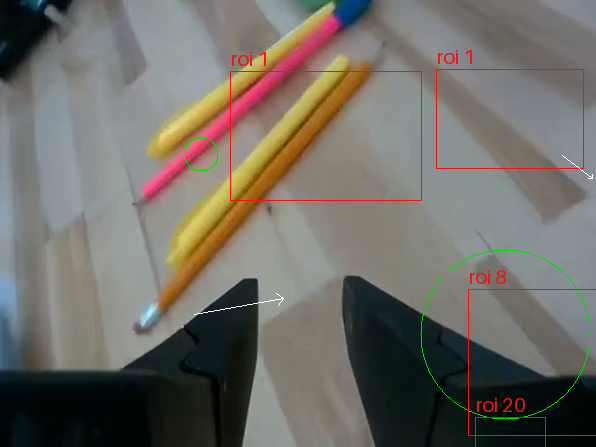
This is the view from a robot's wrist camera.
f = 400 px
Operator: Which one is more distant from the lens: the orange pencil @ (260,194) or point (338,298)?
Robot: the orange pencil @ (260,194)
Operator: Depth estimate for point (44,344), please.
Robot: about 9.4 inches
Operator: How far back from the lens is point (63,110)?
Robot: about 13.4 inches
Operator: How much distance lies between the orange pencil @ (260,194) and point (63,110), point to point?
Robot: about 9.9 inches
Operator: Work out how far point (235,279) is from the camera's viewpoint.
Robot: about 7.5 inches
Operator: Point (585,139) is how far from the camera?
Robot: about 5.7 inches
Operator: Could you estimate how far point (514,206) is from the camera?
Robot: about 5.8 inches
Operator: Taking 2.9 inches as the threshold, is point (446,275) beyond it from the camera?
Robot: yes
